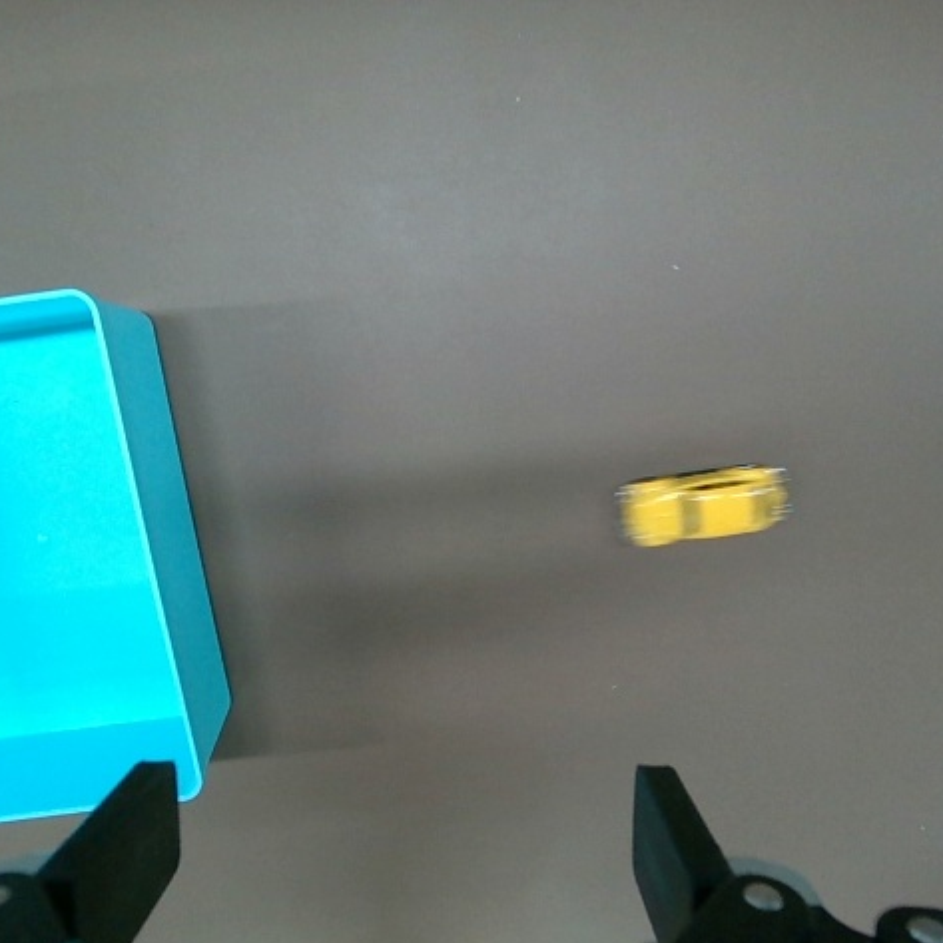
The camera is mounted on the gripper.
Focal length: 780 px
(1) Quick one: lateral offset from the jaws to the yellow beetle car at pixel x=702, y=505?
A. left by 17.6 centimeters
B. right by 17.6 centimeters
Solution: B. right by 17.6 centimeters
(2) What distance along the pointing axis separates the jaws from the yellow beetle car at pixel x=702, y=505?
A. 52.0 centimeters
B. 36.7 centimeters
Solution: B. 36.7 centimeters
